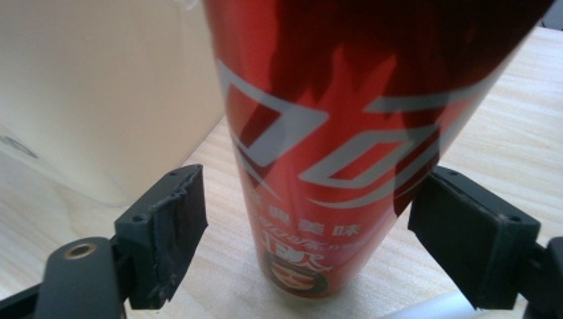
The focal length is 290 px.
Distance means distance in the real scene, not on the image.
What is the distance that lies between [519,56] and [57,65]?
1.120ft

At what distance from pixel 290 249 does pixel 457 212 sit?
0.044 metres

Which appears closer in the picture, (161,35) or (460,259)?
(460,259)

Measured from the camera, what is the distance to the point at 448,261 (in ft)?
0.257

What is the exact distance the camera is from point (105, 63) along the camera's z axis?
0.112 metres

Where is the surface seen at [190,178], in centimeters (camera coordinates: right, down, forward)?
(-2.7, 0.6, 8.6)

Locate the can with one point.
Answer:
(332, 133)

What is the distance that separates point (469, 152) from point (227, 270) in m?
0.172

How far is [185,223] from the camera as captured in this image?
0.081m

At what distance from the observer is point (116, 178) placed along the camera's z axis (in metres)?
0.148

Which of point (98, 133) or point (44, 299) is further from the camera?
point (98, 133)

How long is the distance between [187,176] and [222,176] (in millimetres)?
95

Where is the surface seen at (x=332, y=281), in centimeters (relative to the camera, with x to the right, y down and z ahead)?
(2.0, 4.8, 11.4)

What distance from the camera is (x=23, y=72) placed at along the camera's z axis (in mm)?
92

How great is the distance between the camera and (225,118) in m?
0.211

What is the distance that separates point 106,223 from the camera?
16.2 centimetres

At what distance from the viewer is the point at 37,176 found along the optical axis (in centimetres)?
18.2

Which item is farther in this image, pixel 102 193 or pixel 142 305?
pixel 102 193
